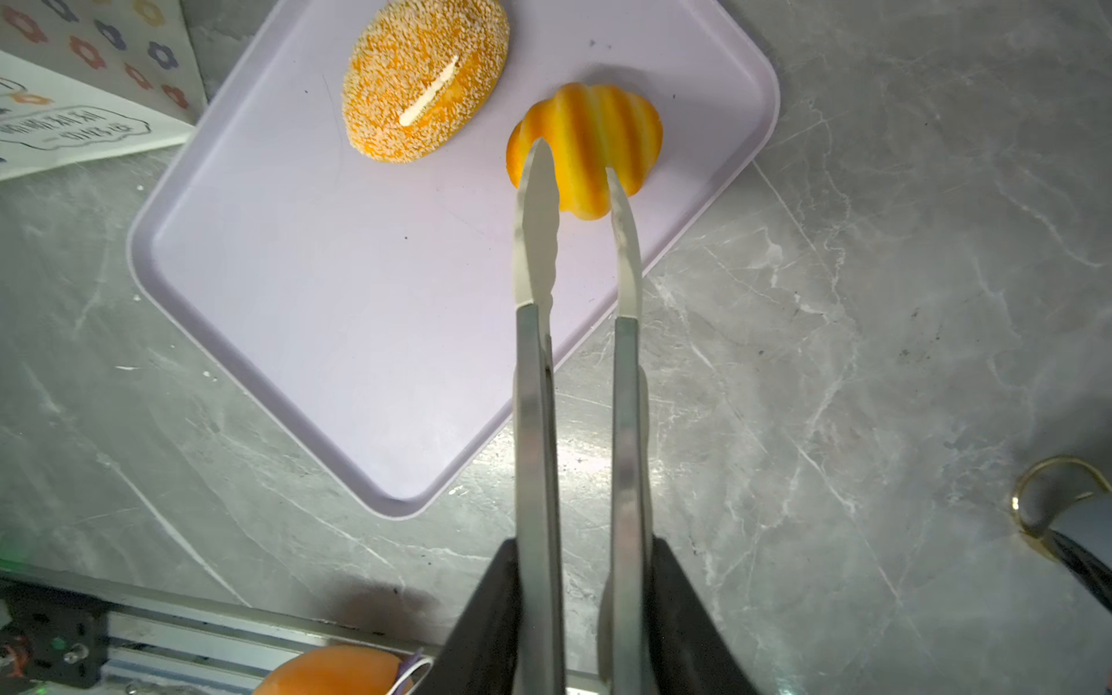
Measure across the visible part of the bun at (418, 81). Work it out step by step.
Actual size ≈ 8.2 cm
Edge pixels: (343, 81), (497, 81)
Size in the image = 497 − 343 = 154 px
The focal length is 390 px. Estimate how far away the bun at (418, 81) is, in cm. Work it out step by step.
Depth = focal length × actual size ÷ size in the image = 390 × 8.2 ÷ 154 = 20.8 cm
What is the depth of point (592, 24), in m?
0.238
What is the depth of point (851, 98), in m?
0.239
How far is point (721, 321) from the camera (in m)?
0.261
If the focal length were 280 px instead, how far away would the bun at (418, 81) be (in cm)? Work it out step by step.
Depth = focal length × actual size ÷ size in the image = 280 × 8.2 ÷ 154 = 14.9 cm
